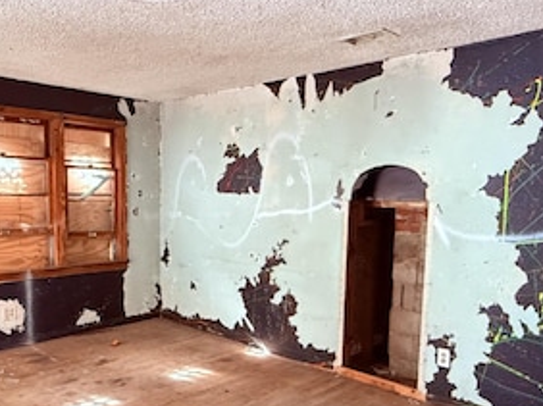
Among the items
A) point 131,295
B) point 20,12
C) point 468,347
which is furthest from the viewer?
point 131,295

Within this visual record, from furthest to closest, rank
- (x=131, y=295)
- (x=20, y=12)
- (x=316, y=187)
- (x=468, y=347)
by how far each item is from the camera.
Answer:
(x=131, y=295) > (x=316, y=187) > (x=468, y=347) > (x=20, y=12)

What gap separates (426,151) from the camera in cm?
355

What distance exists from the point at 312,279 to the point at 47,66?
275 centimetres

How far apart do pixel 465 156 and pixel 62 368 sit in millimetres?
3345

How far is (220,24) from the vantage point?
2872 millimetres

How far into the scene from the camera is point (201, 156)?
499 cm

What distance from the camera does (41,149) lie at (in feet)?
14.0

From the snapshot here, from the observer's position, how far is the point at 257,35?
3.12 meters

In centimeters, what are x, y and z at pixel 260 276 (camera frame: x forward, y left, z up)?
(449, 13, -70)

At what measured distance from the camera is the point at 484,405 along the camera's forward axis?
3.24 meters

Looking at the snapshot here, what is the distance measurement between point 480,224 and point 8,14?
10.1 feet

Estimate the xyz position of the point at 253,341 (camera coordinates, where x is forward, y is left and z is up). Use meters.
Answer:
(4.53, 0.20, -1.34)

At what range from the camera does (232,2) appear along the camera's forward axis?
8.39 feet

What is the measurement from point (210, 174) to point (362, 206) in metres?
1.62

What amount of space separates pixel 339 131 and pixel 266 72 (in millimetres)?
773

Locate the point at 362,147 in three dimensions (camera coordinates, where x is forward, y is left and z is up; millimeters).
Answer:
(3867, -655, 401)

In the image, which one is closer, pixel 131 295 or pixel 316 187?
pixel 316 187

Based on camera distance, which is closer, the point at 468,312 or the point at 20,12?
the point at 20,12

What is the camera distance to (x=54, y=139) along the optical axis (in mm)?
4327

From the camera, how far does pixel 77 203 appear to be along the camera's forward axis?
4.62 metres

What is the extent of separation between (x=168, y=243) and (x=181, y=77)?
1.94 metres
